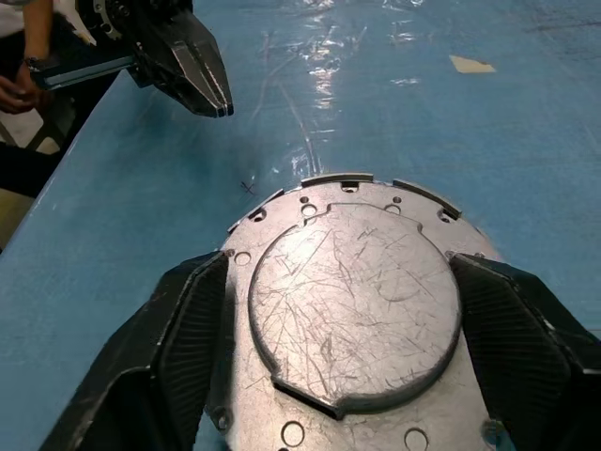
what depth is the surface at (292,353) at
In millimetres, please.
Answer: 85 mm
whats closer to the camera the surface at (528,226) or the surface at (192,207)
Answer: the surface at (528,226)
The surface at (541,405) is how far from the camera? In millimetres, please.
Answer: 65 mm
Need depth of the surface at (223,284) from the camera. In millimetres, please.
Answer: 99 mm
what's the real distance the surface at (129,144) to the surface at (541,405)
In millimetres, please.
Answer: 249 mm
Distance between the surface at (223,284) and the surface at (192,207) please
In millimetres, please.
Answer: 106 mm
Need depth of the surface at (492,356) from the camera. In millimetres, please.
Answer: 81 mm
